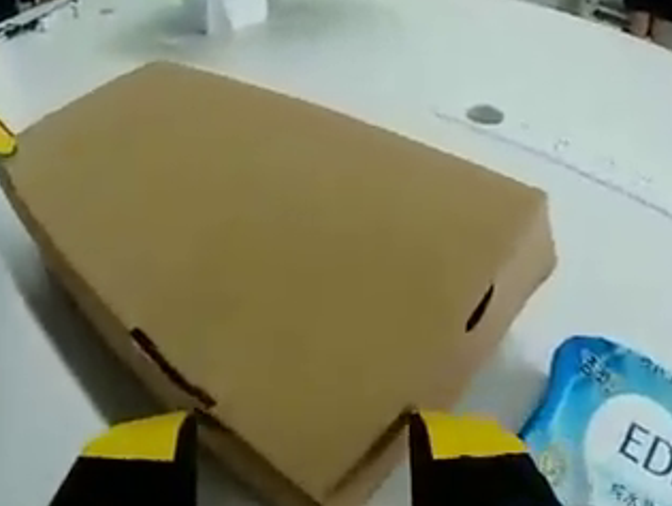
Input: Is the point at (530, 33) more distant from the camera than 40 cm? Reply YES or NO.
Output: YES.
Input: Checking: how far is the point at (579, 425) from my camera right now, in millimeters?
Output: Around 160 mm.
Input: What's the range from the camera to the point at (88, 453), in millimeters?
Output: Around 80 mm.
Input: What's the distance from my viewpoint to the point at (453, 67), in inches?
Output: Around 19.8 in.
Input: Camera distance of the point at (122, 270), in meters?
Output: Around 0.152 m.
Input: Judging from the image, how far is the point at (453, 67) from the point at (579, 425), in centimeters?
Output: Around 45.4 cm.
